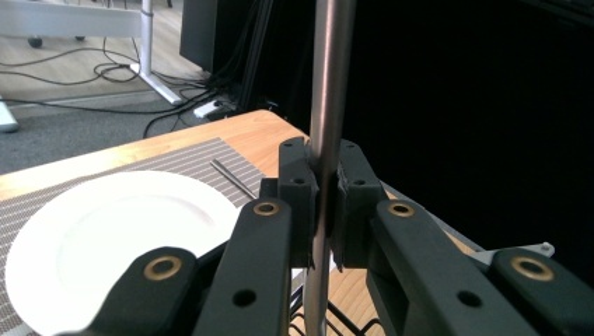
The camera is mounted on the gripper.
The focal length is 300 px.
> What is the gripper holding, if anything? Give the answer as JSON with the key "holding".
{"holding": "a shiny metal rod or handle"}
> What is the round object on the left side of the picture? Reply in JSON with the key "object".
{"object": "white plate"}
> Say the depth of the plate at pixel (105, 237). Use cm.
Roughly 32 cm.
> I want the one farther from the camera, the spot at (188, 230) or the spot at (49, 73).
I think the spot at (49, 73).
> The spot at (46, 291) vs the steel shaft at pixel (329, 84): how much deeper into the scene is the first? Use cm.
My estimate is 17 cm.
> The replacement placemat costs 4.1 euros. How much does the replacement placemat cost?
The replacement placemat costs 4.1 euros.
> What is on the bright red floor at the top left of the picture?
The floor is grey, not red; cables lie on it.
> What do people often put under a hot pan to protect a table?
A trivet
